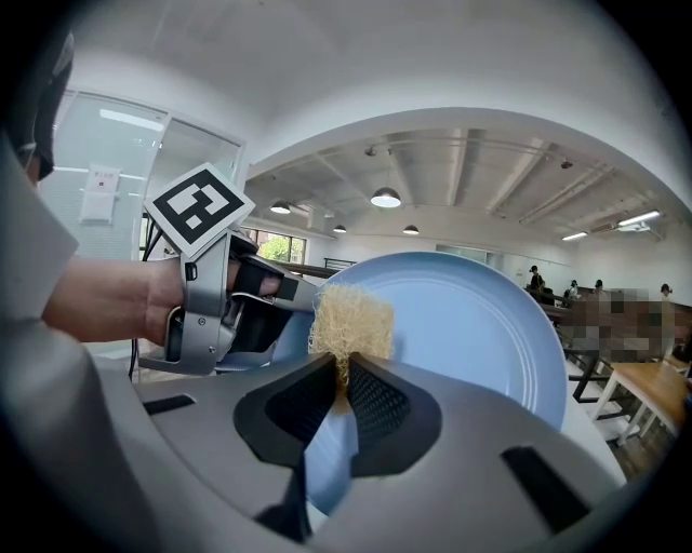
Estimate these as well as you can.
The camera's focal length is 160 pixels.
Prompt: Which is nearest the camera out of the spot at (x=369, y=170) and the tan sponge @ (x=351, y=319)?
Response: tan sponge @ (x=351, y=319)

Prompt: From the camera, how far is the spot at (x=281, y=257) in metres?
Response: 6.45

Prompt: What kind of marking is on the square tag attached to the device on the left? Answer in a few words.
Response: a black and white fiducial marker pattern

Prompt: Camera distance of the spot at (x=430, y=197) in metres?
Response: 4.85

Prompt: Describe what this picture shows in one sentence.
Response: In a large white room with hanging lamps, a gripper holds a frizzy straw-coloured scrubber against a light blue plate, while a second gripper device worn on someone's hand is at the plate's left edge.

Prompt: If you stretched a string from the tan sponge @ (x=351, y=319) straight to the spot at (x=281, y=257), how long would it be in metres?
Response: 6.92

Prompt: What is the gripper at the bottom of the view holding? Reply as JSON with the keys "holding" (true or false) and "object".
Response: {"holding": true, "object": "frizzy straw-coloured scrubbing sponge"}

